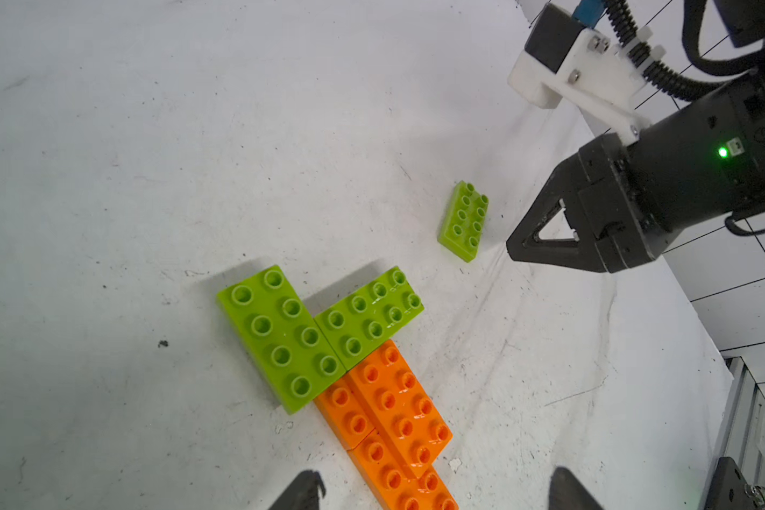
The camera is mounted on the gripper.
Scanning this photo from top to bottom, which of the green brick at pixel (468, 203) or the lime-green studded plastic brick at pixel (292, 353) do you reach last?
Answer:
the lime-green studded plastic brick
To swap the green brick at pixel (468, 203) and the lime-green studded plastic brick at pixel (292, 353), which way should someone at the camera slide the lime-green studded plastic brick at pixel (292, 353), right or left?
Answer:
right
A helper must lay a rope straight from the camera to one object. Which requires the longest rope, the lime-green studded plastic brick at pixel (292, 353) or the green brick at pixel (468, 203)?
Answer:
the green brick
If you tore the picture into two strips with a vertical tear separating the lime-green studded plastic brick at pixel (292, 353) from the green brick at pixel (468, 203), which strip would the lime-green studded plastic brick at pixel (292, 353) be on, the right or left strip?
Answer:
left
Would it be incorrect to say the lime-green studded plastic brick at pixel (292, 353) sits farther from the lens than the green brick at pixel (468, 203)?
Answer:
yes
